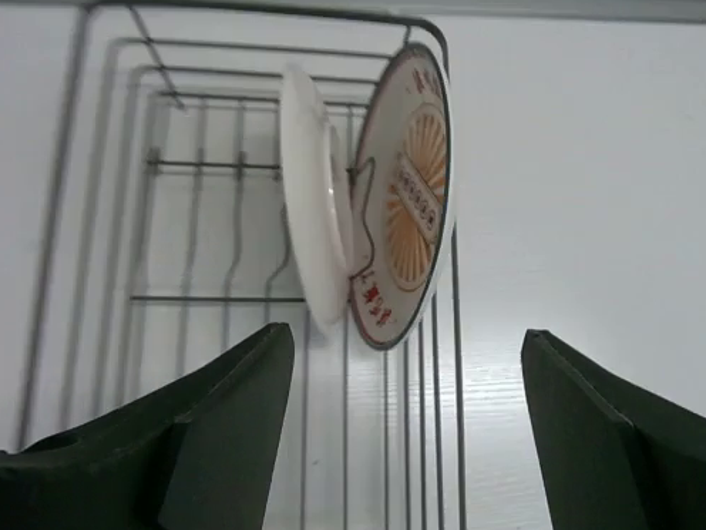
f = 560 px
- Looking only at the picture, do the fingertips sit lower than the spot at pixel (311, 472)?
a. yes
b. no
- b.
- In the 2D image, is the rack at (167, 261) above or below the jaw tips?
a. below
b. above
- b.
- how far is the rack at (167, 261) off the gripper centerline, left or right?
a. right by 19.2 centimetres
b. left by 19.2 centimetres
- b.
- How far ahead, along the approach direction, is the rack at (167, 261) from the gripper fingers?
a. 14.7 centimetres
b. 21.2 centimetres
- b.
